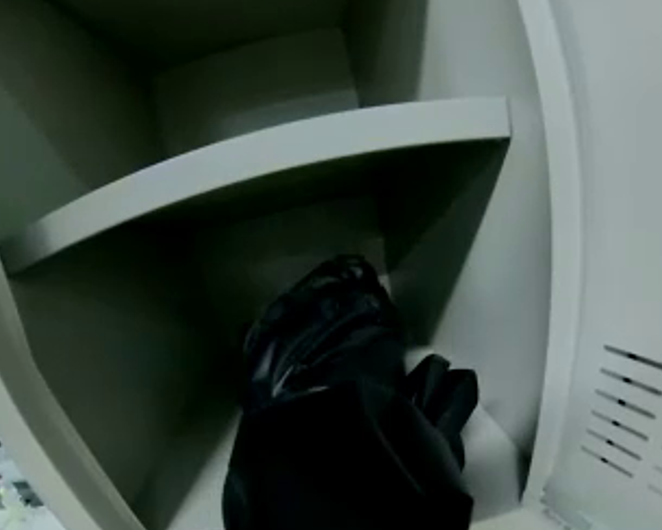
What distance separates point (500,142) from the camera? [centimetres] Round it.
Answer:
18 cm
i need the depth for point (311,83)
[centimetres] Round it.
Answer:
50 cm
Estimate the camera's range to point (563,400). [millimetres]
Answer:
121 mm
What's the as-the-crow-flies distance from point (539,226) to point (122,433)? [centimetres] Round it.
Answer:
31 cm
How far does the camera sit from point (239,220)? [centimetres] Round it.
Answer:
51 cm
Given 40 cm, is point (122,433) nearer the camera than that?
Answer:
Yes
